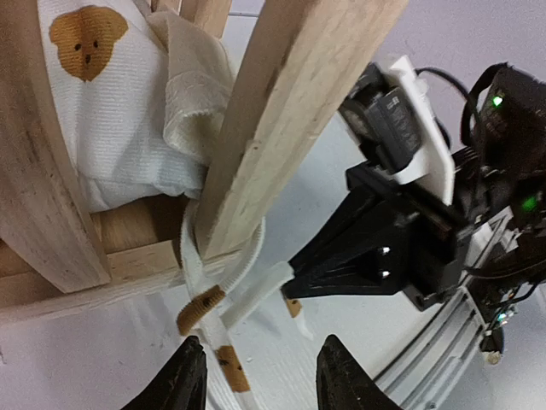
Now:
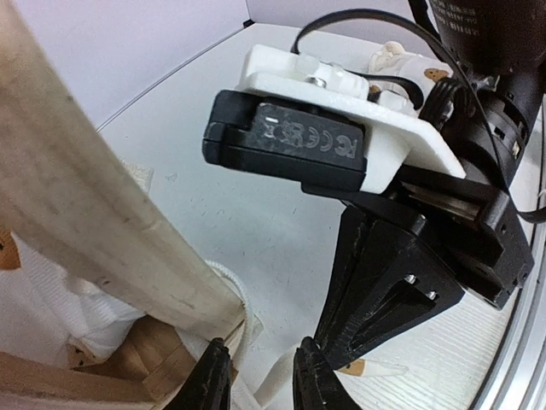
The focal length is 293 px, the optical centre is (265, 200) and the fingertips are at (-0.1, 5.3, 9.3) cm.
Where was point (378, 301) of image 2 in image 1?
[353, 256]
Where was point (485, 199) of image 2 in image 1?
[460, 222]
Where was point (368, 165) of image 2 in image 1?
[410, 163]
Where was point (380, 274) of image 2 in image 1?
[371, 233]
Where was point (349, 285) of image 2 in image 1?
[342, 233]
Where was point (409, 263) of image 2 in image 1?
[392, 237]
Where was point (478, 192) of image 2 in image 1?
[457, 216]
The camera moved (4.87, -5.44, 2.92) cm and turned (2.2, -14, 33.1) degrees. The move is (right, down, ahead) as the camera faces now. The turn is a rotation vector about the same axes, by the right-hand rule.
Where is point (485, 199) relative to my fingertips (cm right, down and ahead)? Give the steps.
Same point in image 1: (460, 222)
Lens distortion: too large to triangulate
Depth by eye ≈ 7.8 cm
Right of the camera ≈ 7.3 cm
Down from the camera ≈ 0.0 cm
Offset = (right, down, depth) − fingertips = (7.3, 0.0, 7.8) − (-0.1, 5.3, 9.3) = (7.4, -5.3, -1.5) cm
If I closed now, would that point be between the fingertips? no
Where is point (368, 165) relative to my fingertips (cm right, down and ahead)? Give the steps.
Same point in image 1: (410, 163)
Lens distortion: too large to triangulate
Depth by eye ≈ 9.4 cm
Right of the camera ≈ 3.5 cm
Down from the camera ≈ -1.2 cm
Offset = (right, down, depth) − fingertips = (3.5, -1.2, 9.4) − (-0.1, 5.3, 9.3) = (3.6, -6.5, 0.1) cm
If I closed now, would that point be between the fingertips? no
